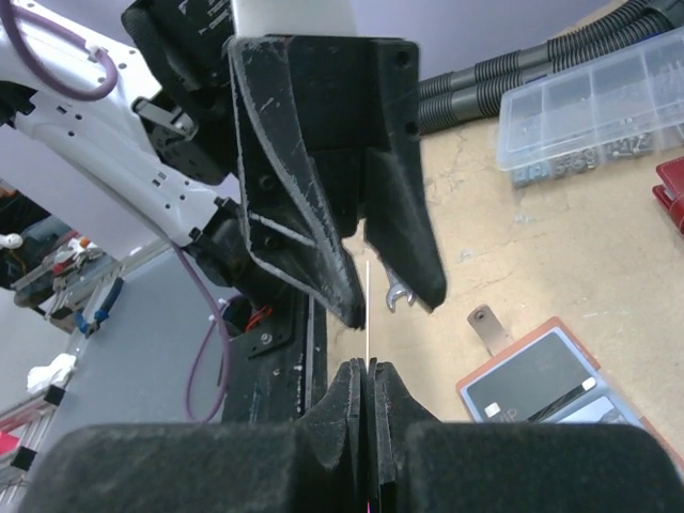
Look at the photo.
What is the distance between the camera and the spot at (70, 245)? 156.0 cm
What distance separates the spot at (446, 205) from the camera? 55.8 cm
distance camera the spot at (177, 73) 27.1 cm
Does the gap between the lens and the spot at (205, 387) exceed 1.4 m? no
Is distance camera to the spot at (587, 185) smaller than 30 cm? no
